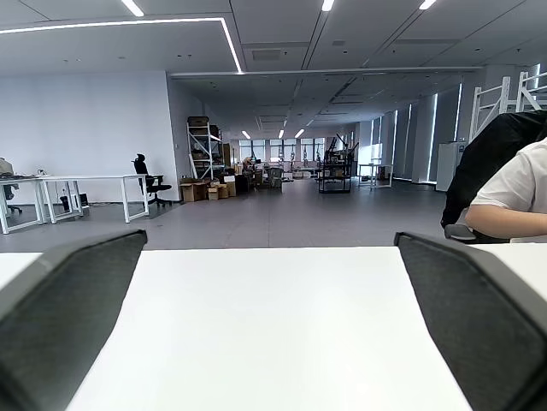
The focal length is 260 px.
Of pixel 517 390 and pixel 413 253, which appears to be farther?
pixel 413 253

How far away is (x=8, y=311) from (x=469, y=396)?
0.333 feet

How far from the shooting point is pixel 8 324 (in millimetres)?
47

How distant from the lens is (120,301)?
0.084 metres

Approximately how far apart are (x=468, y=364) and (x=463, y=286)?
19mm

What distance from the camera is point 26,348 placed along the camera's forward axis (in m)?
0.050

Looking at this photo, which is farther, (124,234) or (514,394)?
(124,234)

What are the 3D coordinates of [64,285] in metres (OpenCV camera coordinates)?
(-0.048, 0.015, 0.060)

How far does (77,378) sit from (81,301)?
0.018 metres

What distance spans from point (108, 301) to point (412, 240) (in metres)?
0.098

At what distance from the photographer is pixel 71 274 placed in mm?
62

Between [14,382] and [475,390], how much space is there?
0.098 metres

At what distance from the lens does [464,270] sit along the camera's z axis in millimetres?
64

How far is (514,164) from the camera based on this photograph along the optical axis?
2.208 ft

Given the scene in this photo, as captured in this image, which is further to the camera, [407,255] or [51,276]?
[407,255]

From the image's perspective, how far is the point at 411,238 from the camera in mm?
88

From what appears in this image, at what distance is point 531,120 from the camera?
89.2 centimetres

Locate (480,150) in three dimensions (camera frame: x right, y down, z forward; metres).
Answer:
(0.792, -0.267, 0.989)

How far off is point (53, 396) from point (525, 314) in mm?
98

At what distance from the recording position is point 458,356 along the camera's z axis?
0.218 feet

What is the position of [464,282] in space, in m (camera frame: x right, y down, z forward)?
(0.047, 0.015, 0.064)
